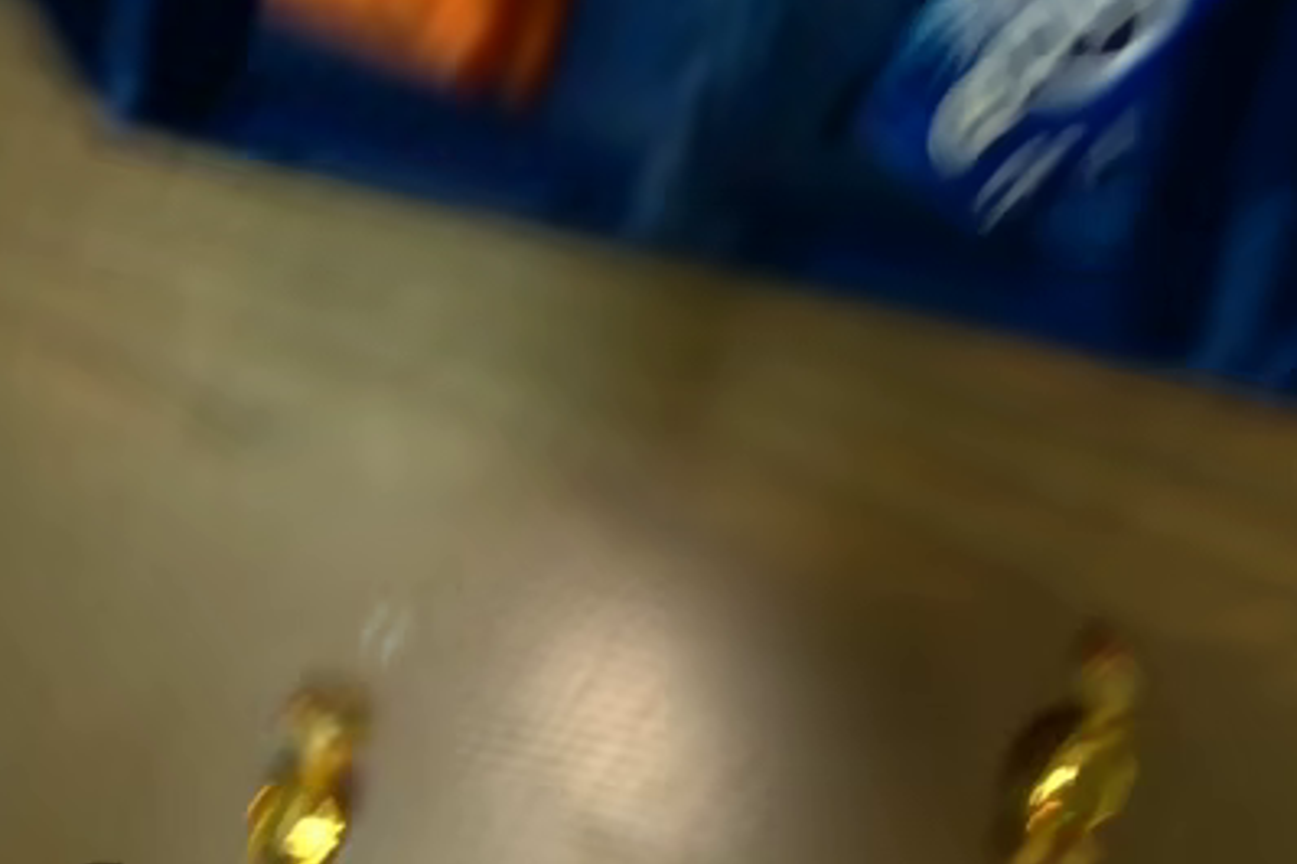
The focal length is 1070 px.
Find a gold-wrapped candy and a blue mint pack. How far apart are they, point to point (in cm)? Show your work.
Gold-wrapped candy: pixel (298, 816), depth: about 24.1 cm
Blue mint pack: pixel (1037, 53), depth: about 17.2 cm
Gap in the image plane: about 20.0 cm
Depth gap = 24.1 - 17.2 = 6.9 cm
Distance = sqrt(gap in the image plane^2 + depth gap^2) = sqrt(20.0^2 + 6.9^2) = 21.2 cm
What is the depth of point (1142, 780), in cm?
24.5
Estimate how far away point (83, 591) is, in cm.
23.2
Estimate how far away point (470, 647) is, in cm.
23.6
